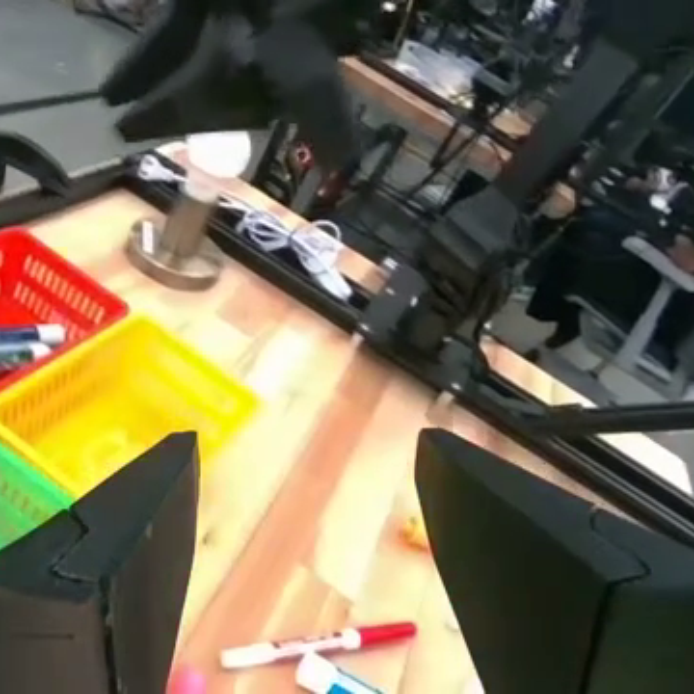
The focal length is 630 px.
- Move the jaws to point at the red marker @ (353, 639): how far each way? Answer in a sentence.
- To aim the arm at the red marker @ (353, 639), jog it 48 mm right and 235 mm down.
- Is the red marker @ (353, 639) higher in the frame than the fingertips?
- No.
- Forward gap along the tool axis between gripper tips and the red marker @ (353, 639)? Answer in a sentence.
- In the pointing direction, the distance still to close between the jaws and the red marker @ (353, 639) is 198 mm.
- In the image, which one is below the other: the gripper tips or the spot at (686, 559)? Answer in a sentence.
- In the image, the spot at (686, 559) is below the gripper tips.
